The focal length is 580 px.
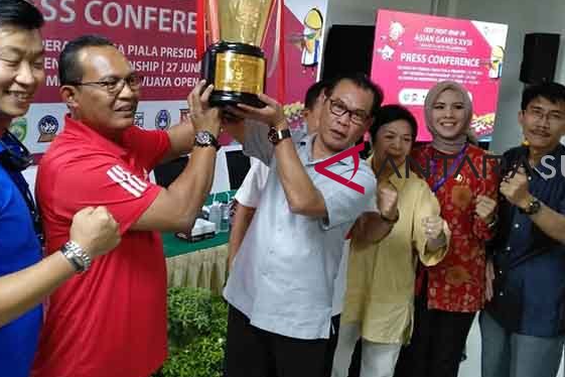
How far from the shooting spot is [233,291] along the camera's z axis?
1735mm

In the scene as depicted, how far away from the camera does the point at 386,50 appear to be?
17.1ft

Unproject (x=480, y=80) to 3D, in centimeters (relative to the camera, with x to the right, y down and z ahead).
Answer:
(207, -113, 597)

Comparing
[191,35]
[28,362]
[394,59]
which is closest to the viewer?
[28,362]

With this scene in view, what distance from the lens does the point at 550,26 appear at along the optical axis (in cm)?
710

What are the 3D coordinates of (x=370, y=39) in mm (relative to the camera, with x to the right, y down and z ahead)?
(874, -1480, 5705)

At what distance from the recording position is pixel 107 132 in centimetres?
129

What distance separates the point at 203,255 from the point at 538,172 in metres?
1.59

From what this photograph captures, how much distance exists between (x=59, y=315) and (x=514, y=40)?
24.4 ft

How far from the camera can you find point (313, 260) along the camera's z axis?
5.25ft

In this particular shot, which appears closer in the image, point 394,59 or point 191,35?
point 191,35

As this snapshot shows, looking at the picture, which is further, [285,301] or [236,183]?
[236,183]

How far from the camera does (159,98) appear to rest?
3650 millimetres

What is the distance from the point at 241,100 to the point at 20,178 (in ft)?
1.67

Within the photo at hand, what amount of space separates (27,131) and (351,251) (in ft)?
6.12

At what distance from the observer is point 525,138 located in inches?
80.5

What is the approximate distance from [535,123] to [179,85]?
2403 mm

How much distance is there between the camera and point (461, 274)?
207 centimetres

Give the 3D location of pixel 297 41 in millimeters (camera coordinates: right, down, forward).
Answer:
(120, -1160, 4544)

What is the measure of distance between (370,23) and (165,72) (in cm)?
351

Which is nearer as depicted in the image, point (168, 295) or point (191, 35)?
point (168, 295)

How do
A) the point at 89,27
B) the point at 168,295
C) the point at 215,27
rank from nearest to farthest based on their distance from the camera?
the point at 215,27, the point at 168,295, the point at 89,27

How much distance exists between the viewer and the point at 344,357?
2280 mm
